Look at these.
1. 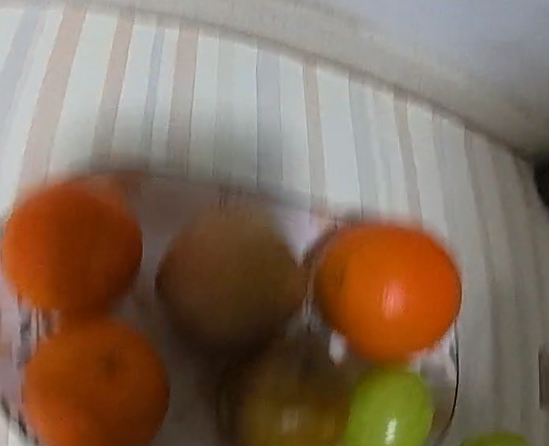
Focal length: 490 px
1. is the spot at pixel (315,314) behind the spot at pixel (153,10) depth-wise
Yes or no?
no
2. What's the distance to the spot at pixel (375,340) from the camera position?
That's 9.0 inches.
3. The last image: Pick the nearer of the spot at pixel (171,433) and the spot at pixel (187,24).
The spot at pixel (171,433), it seems.
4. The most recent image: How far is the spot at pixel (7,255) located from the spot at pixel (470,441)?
I get 9.0 inches.
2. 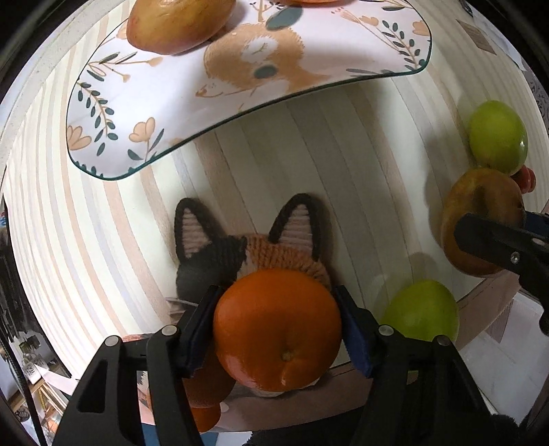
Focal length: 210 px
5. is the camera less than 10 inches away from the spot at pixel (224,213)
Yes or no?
yes
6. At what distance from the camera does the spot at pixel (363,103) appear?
Maybe 4.0 inches.
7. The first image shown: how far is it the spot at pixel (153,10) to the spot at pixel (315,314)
Approximately 9.3 inches.
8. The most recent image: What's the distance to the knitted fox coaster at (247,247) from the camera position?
Depth: 4.8 inches.
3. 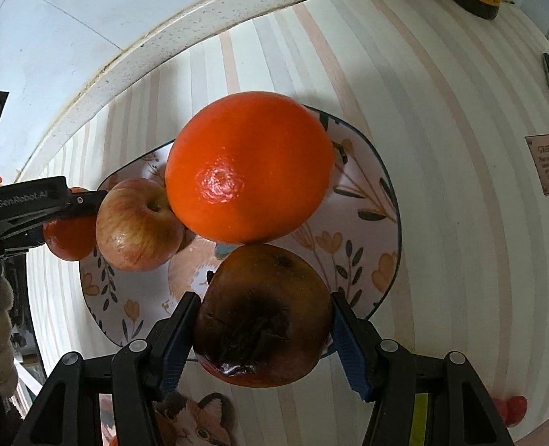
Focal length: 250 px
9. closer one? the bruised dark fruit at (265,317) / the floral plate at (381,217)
The bruised dark fruit, by the look of it.
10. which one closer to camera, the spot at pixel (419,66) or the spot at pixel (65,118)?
It's the spot at pixel (419,66).
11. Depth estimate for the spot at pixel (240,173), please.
3.7 inches, roughly.
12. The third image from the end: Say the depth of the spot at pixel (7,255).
Depth: 7.0 inches.
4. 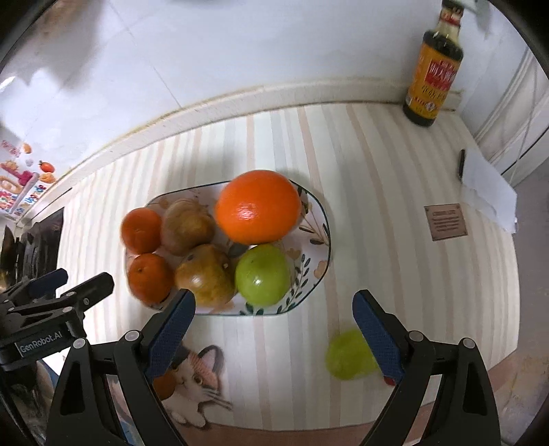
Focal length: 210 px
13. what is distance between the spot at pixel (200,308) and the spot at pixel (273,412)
They're about 6.3 inches apart.
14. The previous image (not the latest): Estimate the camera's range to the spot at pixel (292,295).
Around 3.4 inches.
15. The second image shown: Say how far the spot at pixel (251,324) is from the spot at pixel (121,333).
Somewhere around 6.4 inches.
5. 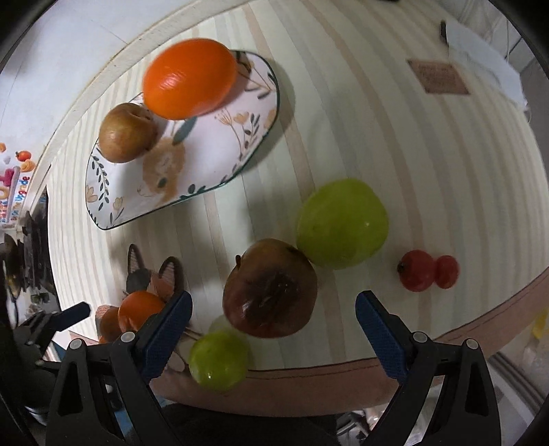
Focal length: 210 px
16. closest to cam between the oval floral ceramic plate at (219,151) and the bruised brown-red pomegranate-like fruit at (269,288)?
The bruised brown-red pomegranate-like fruit, by the look of it.
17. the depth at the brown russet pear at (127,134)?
Roughly 5.7 inches.
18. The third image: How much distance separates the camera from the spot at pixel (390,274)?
Approximately 4.4 inches.
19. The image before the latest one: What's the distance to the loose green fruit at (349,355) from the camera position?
Roughly 6.5 inches.
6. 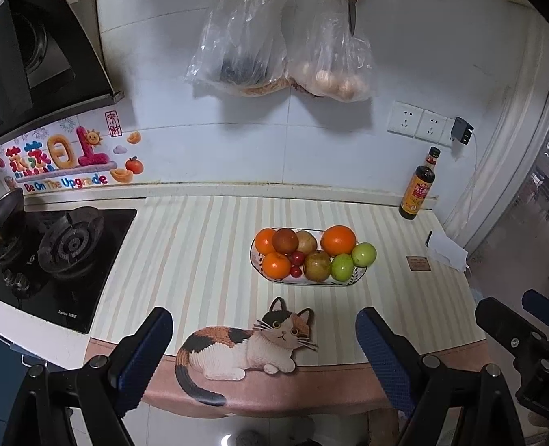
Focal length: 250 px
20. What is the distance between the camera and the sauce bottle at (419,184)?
Approximately 24.7 inches.
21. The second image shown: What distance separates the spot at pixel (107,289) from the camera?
It's 5.3 inches away.
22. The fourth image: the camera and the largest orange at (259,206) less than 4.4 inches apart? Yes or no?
no
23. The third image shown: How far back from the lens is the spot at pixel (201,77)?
It's roughly 8.1 inches from the lens.
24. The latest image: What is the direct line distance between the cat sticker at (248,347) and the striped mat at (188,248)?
Roughly 11.4 inches.
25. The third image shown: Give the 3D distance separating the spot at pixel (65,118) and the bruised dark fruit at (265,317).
I'd say 15.4 inches.
